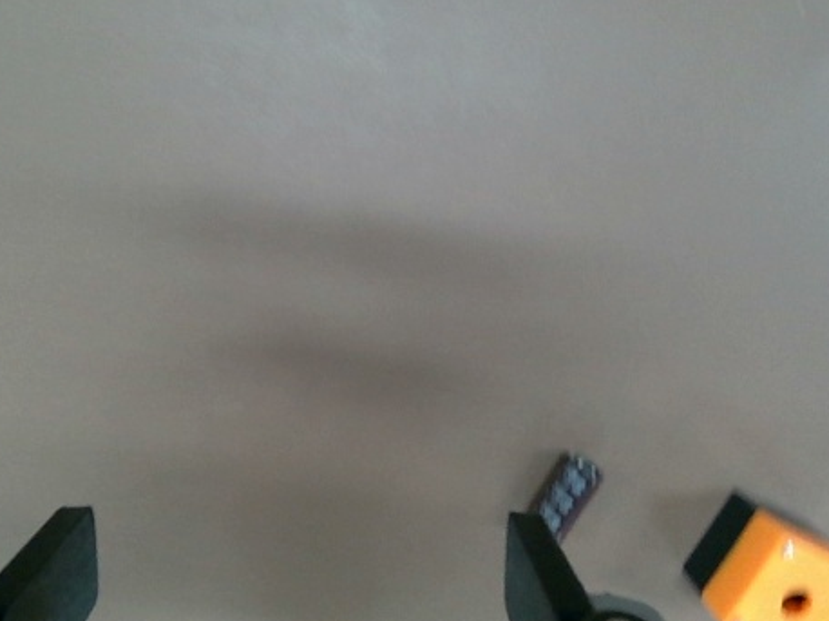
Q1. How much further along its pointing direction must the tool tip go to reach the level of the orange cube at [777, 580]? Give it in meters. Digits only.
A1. 0.279

